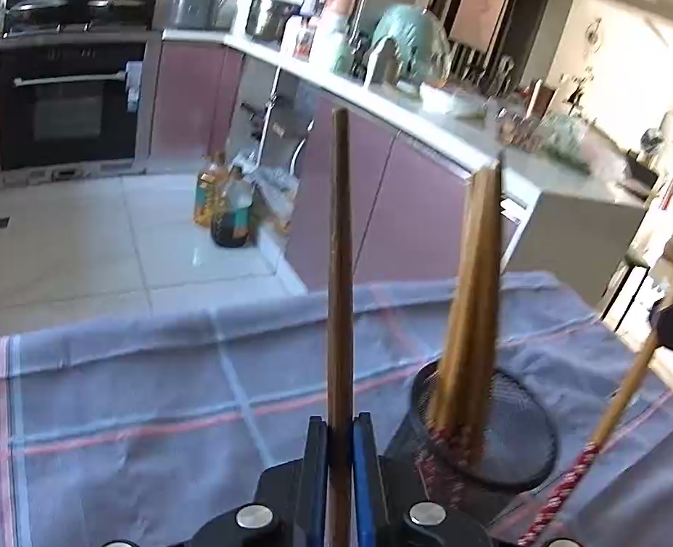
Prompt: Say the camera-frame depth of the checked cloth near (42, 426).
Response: roughly 0.23 metres

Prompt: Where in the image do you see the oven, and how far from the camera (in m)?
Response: (68, 110), 1.82 metres

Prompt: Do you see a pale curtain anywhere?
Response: no

